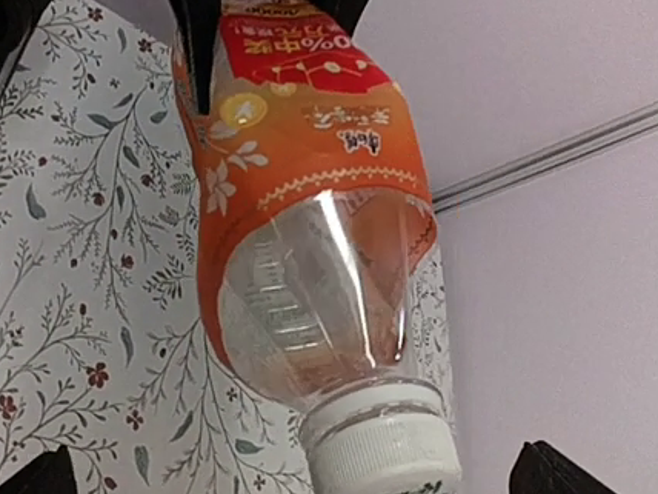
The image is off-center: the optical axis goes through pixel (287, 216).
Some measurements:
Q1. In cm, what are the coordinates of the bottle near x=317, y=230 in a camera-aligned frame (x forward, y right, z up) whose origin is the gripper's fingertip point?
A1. 1.2, 0.5, 5.0

